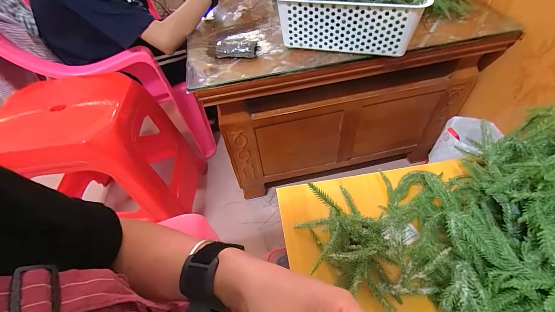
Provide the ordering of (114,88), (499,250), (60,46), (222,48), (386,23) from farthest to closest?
1. (60,46)
2. (114,88)
3. (222,48)
4. (386,23)
5. (499,250)

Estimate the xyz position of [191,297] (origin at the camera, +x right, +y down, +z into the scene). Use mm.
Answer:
(-74, 121, 231)

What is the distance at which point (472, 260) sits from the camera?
30.0cm

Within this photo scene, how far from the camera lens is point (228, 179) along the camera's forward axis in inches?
43.57

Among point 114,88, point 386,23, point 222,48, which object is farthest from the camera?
point 114,88

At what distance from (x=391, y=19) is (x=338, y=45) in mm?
118

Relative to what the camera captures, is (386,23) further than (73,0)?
No

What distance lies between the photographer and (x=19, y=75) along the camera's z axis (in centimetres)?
78.6

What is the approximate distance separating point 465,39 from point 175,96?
2.917 feet

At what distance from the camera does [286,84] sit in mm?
624

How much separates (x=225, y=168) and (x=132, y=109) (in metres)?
0.456

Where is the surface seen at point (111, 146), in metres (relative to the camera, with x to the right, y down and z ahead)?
(-0.380, -0.022, 0.617)

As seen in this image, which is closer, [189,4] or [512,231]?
[512,231]

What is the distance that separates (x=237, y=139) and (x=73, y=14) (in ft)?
1.757

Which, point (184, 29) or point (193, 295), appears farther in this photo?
point (184, 29)

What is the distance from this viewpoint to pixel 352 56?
615mm

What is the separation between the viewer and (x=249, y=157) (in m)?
0.834

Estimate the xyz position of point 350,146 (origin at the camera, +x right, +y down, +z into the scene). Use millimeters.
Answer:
(233, -31, 859)

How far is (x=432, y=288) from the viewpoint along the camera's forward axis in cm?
31.8

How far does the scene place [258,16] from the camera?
78.0 cm

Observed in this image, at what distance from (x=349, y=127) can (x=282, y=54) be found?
296mm

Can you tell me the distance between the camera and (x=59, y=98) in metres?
0.730

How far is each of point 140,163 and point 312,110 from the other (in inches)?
18.05
